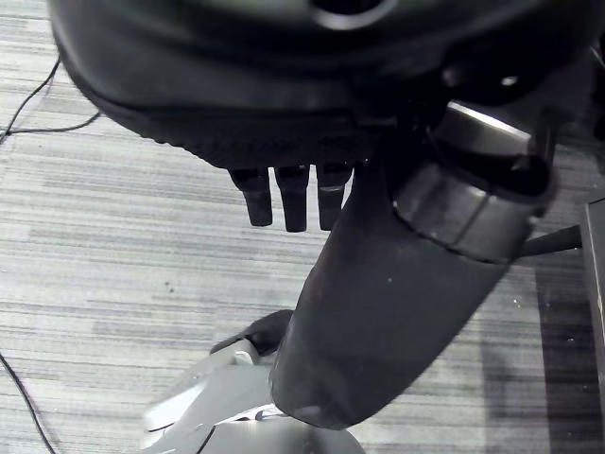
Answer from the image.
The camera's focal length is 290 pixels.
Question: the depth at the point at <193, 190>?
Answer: Roughly 61.9 cm.

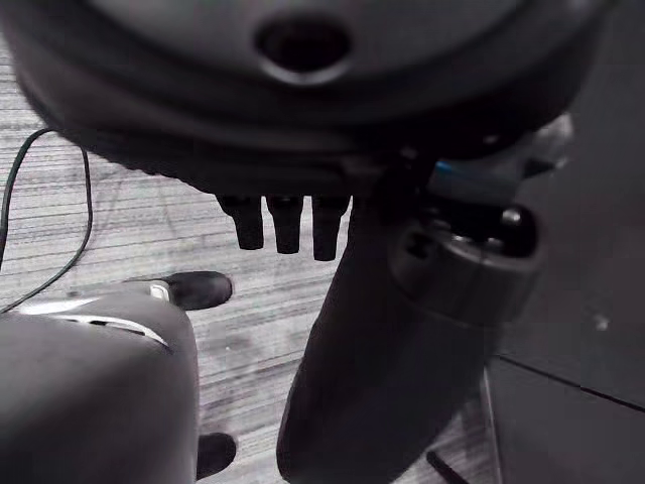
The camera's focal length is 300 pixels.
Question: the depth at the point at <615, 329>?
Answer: Roughly 28.4 cm.

